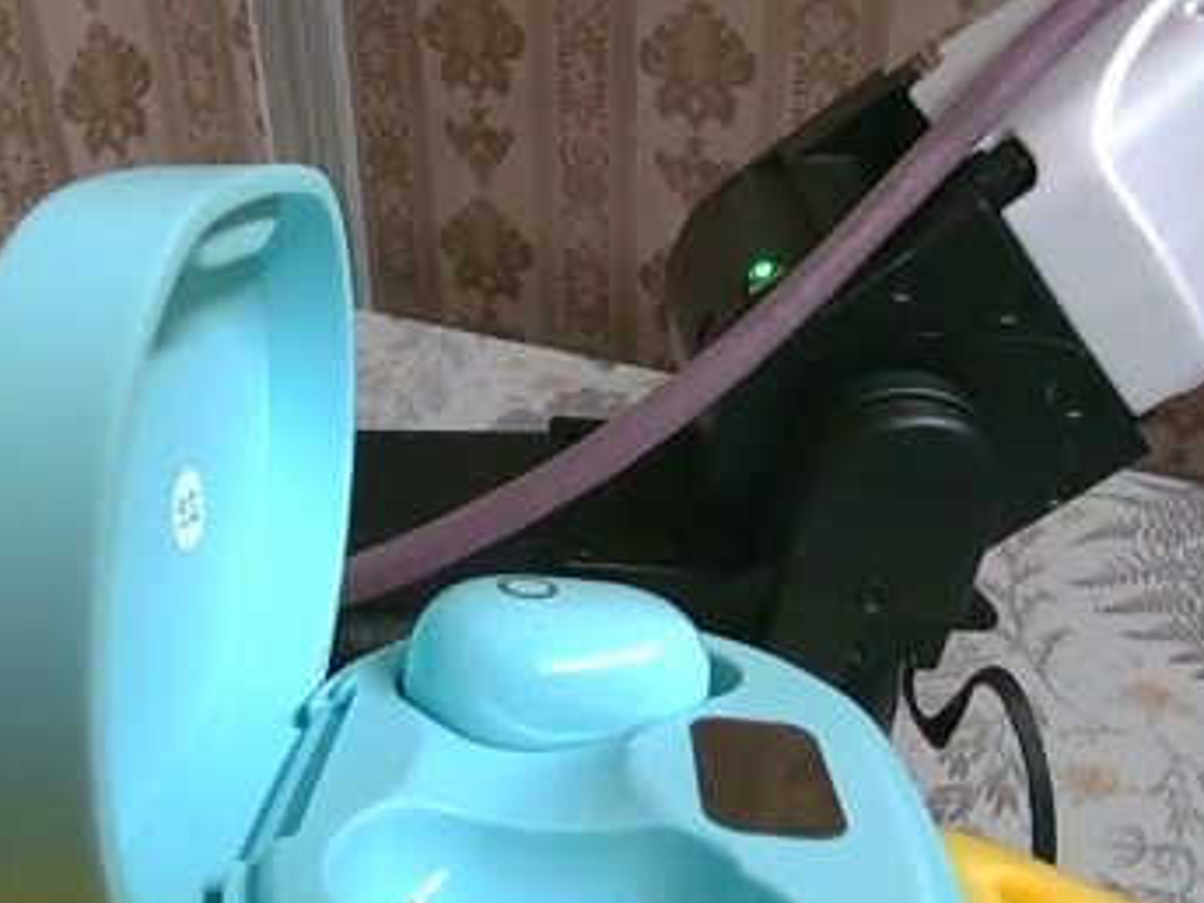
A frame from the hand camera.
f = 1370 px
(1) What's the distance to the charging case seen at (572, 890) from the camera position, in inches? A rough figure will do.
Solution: Maybe 3 inches.
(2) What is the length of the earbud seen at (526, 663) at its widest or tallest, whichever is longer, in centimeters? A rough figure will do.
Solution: I'd say 2 centimeters.
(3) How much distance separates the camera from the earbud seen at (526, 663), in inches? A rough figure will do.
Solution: Depth: 3 inches.
